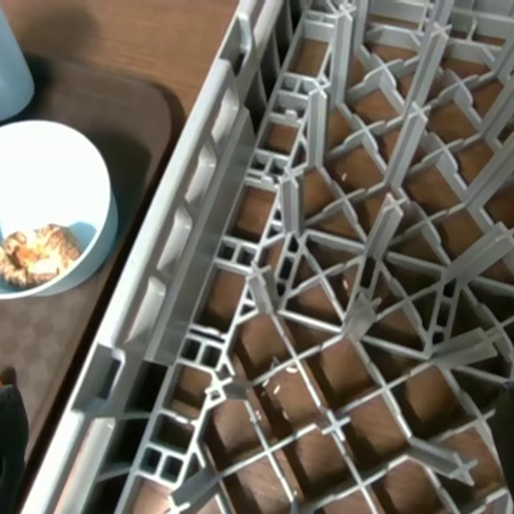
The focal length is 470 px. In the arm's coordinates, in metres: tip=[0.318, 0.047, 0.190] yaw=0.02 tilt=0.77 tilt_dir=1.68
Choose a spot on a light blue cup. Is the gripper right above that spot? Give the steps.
Light blue cup: at (24, 180)
Where the gripper would land: (291, 421)
Error right in the image ≈ -0.186 m
Error up in the image ≈ 0.158 m
Image right, in the arm's axes = (cos(yaw), sin(yaw)) = (cos(0.02), sin(0.02)) = (1.000, 0.020)
Image up, in the arm's axes = (-sin(yaw), cos(yaw)) = (-0.020, 1.000)
Move = error right * image right + error up * image up = -0.186 * (1.000, 0.020) + 0.158 * (-0.020, 1.000) = (-0.189, 0.154) m
New position = tip + move = (0.318, 0.047) + (-0.189, 0.154) = (0.129, 0.201) m
Length of the move = sqrt((-0.189)^2 + 0.154^2) = 0.244 m
Lined up (within 0.02 m)? 0.244 >= 0.02, so no
